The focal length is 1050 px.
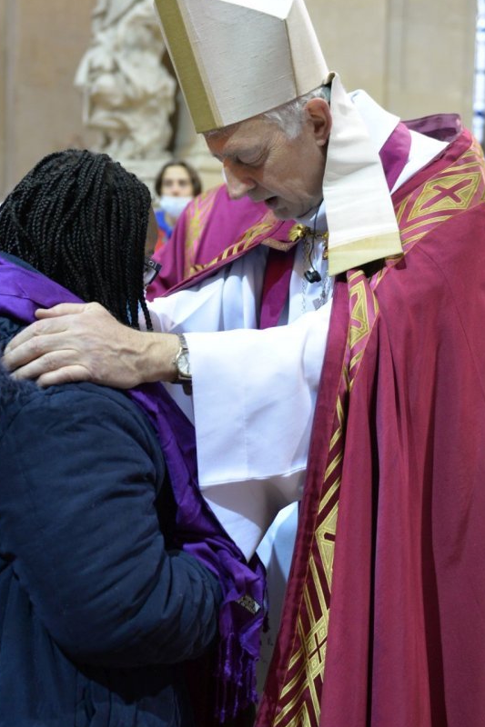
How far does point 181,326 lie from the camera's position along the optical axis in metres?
2.14

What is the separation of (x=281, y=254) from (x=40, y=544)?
107 centimetres

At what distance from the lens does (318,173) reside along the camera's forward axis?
1.92m

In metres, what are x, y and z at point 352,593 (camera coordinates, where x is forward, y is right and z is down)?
(1.64, 0.17, 0.36)

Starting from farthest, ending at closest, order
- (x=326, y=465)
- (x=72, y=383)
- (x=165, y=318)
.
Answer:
(x=165, y=318) → (x=326, y=465) → (x=72, y=383)

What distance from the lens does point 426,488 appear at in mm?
1739

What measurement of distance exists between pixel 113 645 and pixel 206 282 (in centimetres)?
104

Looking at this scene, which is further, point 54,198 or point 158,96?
point 158,96

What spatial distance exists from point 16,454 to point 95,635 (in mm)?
243

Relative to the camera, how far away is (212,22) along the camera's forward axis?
72.3 inches

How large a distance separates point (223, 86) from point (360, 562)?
2.74 feet

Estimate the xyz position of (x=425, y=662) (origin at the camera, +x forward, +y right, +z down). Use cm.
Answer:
(171, 29, 48)

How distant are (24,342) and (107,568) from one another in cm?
30

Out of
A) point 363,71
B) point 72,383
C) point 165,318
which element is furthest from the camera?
point 363,71

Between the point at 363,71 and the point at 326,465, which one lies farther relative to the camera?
the point at 363,71

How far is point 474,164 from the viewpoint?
1929mm

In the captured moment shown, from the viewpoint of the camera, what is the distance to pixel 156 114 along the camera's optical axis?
6268 millimetres

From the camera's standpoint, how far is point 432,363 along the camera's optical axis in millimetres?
1725

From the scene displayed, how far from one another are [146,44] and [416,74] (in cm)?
163

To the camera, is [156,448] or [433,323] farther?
[433,323]

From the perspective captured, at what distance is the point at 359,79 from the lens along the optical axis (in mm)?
6167

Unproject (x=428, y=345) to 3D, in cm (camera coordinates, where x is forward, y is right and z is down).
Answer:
(172, 30, -3)

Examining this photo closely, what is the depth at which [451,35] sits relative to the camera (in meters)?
6.50
